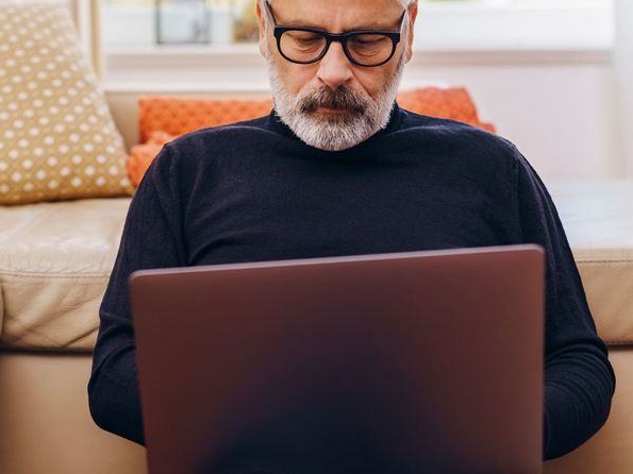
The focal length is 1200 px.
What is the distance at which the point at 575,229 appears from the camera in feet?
5.91

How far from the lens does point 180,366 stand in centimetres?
93

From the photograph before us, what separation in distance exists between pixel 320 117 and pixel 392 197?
0.38ft

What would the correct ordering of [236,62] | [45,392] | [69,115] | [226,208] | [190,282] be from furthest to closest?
1. [236,62]
2. [69,115]
3. [45,392]
4. [226,208]
5. [190,282]

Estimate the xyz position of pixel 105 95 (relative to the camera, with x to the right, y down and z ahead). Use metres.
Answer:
(-0.45, -0.30, 2.53)

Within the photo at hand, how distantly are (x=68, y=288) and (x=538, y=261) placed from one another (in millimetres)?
887

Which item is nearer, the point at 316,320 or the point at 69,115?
the point at 316,320

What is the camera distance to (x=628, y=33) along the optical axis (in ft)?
11.2

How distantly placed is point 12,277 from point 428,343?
89 cm

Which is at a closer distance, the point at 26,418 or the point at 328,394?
the point at 328,394

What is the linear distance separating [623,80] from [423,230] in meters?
2.30

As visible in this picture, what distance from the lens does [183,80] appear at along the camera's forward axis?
3.51 meters

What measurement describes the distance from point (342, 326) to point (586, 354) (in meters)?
0.44

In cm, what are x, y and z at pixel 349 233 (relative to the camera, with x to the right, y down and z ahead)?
(3, 0, 127)

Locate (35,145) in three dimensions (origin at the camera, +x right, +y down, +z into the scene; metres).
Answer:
(-0.52, -0.17, 2.19)

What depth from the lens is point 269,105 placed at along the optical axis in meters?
2.39

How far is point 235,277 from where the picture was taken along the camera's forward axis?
2.98 ft

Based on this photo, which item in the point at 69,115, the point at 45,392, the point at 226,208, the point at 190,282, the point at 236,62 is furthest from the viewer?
the point at 236,62

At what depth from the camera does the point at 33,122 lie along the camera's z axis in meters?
2.21

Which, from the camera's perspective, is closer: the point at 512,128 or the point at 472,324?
the point at 472,324

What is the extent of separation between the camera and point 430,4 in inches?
144

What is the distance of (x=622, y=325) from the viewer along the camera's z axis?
1677 millimetres

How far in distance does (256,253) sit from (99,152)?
3.45 ft
